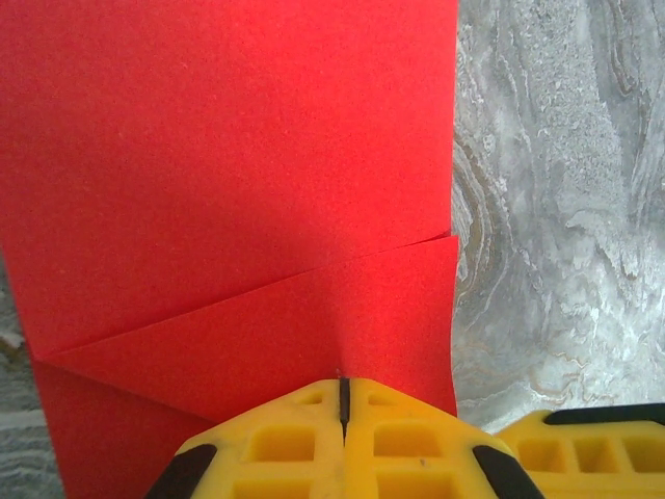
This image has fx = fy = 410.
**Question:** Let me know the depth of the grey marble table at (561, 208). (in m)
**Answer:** Approximately 0.162 metres

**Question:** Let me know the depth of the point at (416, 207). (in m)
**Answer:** Approximately 0.100 metres

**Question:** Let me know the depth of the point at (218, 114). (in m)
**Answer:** Approximately 0.065 metres

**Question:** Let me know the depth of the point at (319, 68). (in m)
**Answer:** Approximately 0.075 metres

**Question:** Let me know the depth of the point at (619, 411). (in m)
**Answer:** Approximately 0.107 metres

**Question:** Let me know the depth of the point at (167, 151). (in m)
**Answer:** Approximately 0.062 metres

